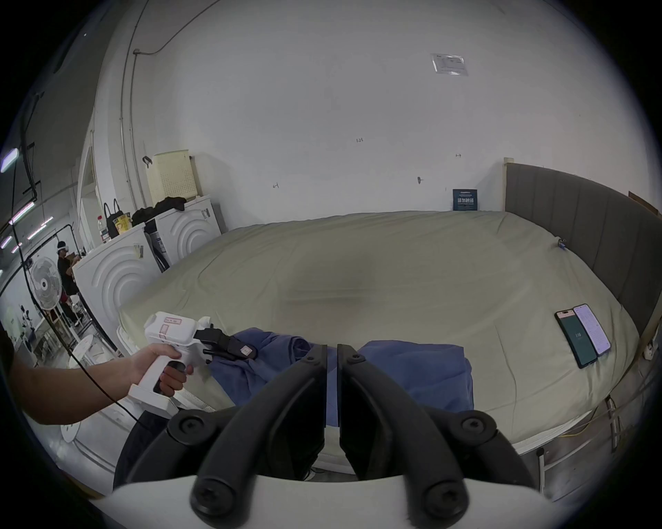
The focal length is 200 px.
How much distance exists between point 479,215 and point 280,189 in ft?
4.205

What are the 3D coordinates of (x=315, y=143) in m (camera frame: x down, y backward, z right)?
(-0.778, -1.101, -0.102)

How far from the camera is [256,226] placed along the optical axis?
1347mm

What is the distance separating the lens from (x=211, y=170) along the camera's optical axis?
1.369 meters

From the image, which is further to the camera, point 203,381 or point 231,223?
point 231,223

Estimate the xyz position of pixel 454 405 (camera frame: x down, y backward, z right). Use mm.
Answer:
(178, -172, 156)

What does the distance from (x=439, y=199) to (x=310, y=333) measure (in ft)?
3.739

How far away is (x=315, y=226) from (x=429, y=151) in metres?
0.830

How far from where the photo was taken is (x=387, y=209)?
1198 millimetres

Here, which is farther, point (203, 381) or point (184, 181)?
point (184, 181)

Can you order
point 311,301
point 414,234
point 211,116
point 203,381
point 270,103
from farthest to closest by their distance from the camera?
point 211,116
point 270,103
point 414,234
point 311,301
point 203,381

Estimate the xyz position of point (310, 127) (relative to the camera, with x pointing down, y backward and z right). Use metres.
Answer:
(-0.880, -1.055, -0.131)

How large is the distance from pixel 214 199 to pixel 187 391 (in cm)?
166.0

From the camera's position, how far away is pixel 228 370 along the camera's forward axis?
0.304 m

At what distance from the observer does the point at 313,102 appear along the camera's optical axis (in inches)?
37.82

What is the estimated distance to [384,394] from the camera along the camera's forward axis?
6.2cm

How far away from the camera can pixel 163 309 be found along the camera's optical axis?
21.54 inches

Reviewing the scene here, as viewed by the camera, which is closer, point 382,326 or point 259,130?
point 382,326

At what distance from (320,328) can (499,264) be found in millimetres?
544

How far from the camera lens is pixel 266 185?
1330mm

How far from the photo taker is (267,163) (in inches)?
48.79

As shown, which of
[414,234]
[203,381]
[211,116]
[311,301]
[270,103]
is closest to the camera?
[203,381]

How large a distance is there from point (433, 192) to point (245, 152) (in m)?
1.354
